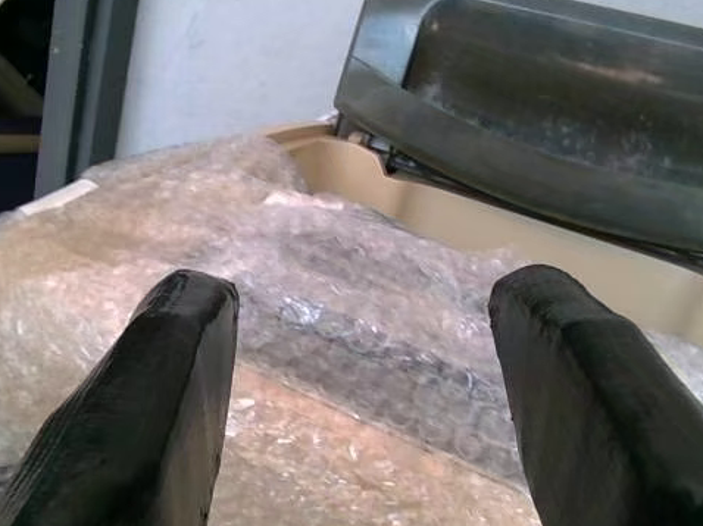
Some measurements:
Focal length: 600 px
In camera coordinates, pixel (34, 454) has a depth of 7 cm.
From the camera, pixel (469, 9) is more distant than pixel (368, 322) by 26 cm.
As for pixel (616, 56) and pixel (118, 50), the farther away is pixel (118, 50).
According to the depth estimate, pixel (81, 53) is 73 cm from the camera.
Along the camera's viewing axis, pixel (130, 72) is 75 cm out.
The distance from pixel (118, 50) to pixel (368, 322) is 67 cm.
